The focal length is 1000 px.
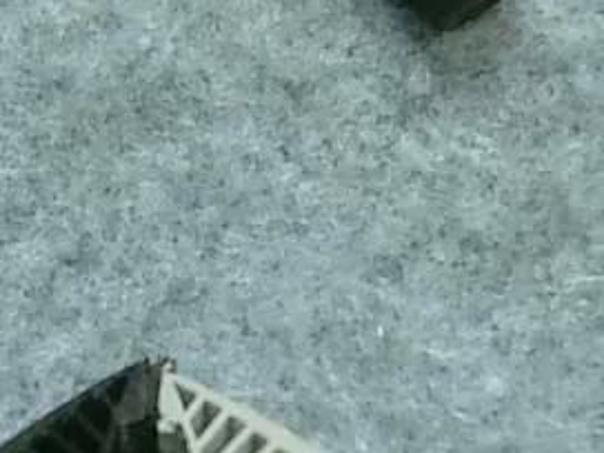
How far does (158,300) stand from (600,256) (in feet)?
0.20

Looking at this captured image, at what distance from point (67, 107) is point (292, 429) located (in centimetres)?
5.5

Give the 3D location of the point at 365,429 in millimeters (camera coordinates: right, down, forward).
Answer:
(9, 28, 139)

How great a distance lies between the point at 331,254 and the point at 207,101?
28mm

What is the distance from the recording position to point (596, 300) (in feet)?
0.47

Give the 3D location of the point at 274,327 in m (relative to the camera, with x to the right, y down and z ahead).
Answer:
(-0.004, 0.014, 0.140)

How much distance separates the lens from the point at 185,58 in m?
0.14

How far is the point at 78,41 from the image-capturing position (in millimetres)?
143

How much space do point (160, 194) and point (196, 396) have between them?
0.03 metres

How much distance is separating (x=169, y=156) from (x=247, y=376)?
33mm

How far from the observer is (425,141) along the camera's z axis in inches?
5.72

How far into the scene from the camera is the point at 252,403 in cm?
13.8

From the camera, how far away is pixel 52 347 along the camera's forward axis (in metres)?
0.14

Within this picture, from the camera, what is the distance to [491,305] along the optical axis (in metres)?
0.14

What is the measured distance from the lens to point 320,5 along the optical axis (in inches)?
5.78

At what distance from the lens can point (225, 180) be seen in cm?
14.2

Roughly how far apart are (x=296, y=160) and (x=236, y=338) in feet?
0.09

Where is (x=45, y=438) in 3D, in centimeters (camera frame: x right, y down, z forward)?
(-2.9, 2.4, 11.0)
